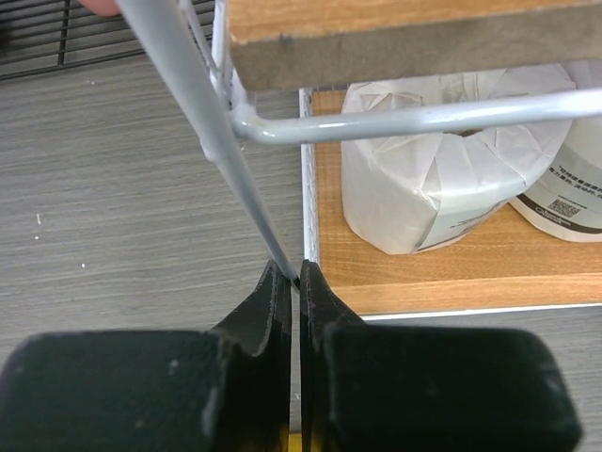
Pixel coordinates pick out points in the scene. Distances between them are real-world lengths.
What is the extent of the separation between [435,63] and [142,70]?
0.373 m

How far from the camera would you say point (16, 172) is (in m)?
0.346

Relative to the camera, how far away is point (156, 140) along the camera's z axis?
33.8 centimetres

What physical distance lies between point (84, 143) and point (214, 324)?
217 mm

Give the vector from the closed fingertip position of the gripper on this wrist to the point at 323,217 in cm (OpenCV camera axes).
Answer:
(2.0, -2.6, 13.5)

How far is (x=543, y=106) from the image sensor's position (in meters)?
0.061

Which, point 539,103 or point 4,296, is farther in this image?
point 4,296

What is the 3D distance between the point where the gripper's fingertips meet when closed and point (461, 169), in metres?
0.091

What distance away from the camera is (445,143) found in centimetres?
17.3

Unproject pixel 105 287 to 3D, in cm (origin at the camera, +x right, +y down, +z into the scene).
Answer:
(-16.2, 4.9, 30.3)

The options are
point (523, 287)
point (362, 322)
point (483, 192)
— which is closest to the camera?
point (362, 322)

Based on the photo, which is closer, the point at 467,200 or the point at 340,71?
the point at 340,71

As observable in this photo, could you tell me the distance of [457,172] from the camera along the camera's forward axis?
0.168 meters

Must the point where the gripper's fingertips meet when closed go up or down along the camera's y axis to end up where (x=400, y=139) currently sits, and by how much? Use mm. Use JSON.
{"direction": "up", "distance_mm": 60}

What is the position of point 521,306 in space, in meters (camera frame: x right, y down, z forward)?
(0.155, 0.055, 0.258)

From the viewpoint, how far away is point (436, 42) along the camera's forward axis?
2.37 inches

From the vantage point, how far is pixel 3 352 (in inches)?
11.69

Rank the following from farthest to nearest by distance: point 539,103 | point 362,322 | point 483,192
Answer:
point 483,192 → point 362,322 → point 539,103

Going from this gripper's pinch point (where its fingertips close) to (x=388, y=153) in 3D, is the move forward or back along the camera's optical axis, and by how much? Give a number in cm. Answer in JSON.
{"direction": "forward", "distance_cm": 2.7}

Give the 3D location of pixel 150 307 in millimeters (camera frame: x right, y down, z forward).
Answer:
(-121, 63, 294)

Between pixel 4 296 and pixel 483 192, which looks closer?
pixel 483 192

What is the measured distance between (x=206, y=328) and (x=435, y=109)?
0.259m

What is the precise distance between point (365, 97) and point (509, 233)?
0.518 ft

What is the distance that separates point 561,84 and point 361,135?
165 millimetres

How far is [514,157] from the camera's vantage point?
0.551ft

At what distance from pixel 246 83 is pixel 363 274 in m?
0.219

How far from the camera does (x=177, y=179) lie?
0.324 meters
